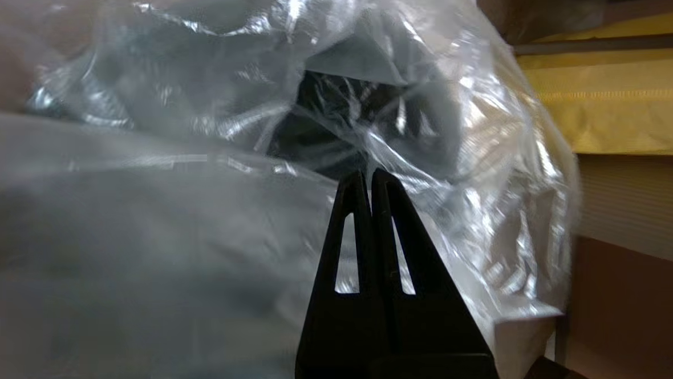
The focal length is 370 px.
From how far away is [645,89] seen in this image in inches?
17.95

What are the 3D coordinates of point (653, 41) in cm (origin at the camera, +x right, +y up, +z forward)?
(38.7, 18.0, 45.5)

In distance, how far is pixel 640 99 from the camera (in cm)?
46.3

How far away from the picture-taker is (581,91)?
1.679ft

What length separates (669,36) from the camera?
1.455 feet

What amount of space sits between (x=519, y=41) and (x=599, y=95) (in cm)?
18.4

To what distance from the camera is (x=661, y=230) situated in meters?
0.635

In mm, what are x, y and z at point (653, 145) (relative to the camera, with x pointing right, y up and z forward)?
(414, 58, 483)

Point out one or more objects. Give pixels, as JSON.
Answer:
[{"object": "bag", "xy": [198, 217]}]

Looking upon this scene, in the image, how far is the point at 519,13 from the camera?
62.6 centimetres

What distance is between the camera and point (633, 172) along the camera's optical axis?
0.653 m

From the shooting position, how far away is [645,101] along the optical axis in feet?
1.508
